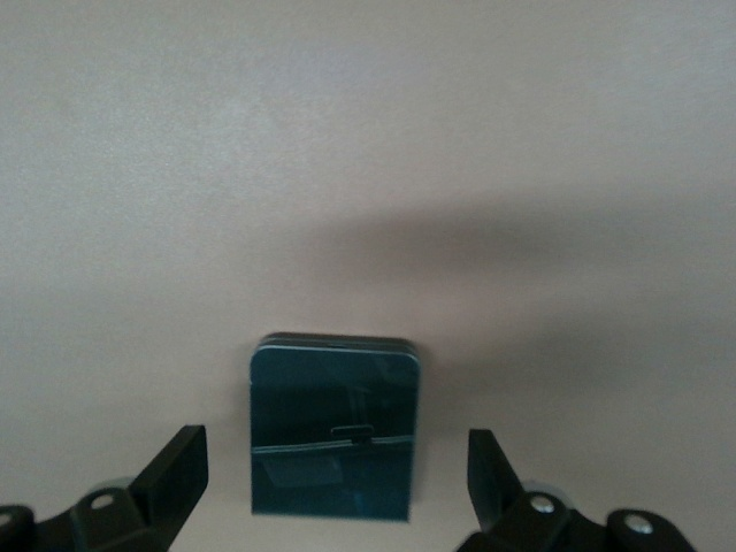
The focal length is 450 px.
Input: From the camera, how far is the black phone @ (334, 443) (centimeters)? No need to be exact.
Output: 19cm or so.
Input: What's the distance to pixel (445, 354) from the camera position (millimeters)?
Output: Around 196mm.
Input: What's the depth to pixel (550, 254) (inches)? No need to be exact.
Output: About 7in.
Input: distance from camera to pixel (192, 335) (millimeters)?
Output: About 195mm.
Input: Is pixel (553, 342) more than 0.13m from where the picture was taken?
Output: Yes
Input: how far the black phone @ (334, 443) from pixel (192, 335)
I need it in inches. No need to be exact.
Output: Best guess: 3in.
